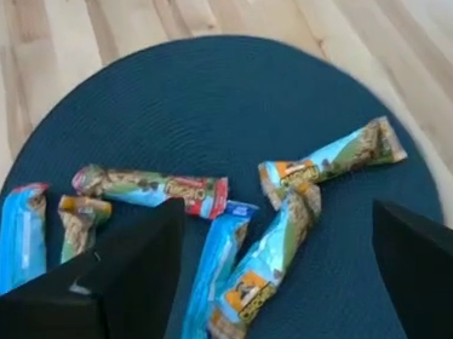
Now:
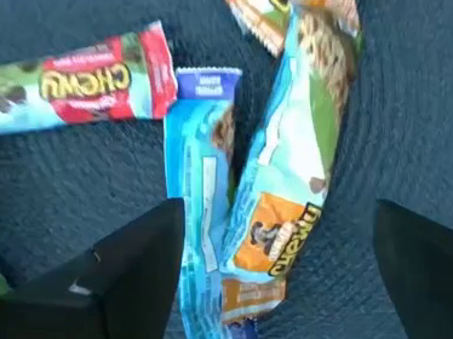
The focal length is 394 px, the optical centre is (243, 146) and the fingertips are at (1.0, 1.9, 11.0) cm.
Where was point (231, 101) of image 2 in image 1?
[248, 220]
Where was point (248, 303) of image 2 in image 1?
[222, 330]
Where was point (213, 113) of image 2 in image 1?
[238, 222]
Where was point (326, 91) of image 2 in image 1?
[293, 229]
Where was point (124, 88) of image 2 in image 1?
[200, 200]
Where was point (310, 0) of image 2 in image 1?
[298, 188]
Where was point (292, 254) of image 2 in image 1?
[254, 307]
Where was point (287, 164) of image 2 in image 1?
[266, 259]
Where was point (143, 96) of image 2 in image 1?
[208, 206]
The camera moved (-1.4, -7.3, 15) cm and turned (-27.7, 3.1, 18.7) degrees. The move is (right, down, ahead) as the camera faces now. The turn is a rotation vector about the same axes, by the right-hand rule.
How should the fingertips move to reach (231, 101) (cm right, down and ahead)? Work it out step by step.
In image 1: (248, 220)
Lens distortion: small
Without the rotation = (248, 220) rotated by (27.7, -3.1, -18.7) degrees = (219, 26)
Disparity in y = 26 - 101 = -75 px
Pixels from centre = 26 - 146 = -120 px
Depth = (focal length × move down - pixels from centre × move ahead) / disparity = (394 × (-7.3) - (-120) × 15) / (-75) = (-2876.2 - (-1800)) / (-75) = -1076.2 / (-75) = 14.3 cm
Right of the camera = (x - centre x) × depth / focal length = (231 - 243) × 14.3 / 394 = -0.4 cm
Down from the camera = (y - centre y) × depth / focal length = (101 - 146) × 14.3 / 394 = -1.6 cm
From the fingertips = (right, down, depth) - fingertips = (-0.4, -1.6, 14.3) - (1.0, 1.9, 11.0) = (-1.4, -3.5, 3.3) cm
Between the fingers? no
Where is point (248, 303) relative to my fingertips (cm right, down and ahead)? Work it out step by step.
In image 1: (222, 330)
Lens distortion: small
Without the rotation = (222, 330) rotated by (27.7, -3.1, -18.7) degrees = (229, 131)
Disparity in y = 131 - 303 = -172 px
Pixels from centre = 131 - 146 = -15 px
Depth = (focal length × move down - pixels from centre × move ahead) / disparity = (394 × (-7.3) - (-15) × 15) / (-172) = (-2876.2 - (-225)) / (-172) = -2651.2 / (-172) = 15.4 cm
Right of the camera = (x - centre x) × depth / focal length = (248 - 243) × 15.4 / 394 = 0.2 cm
Down from the camera = (y - centre y) × depth / focal length = (303 - 146) × 15.4 / 394 = 6.1 cm
From the fingertips = (right, down, depth) - fingertips = (0.2, 6.1, 15.4) - (1.0, 1.9, 11.0) = (-0.8, 4.2, 4.4) cm
Between the fingers? no
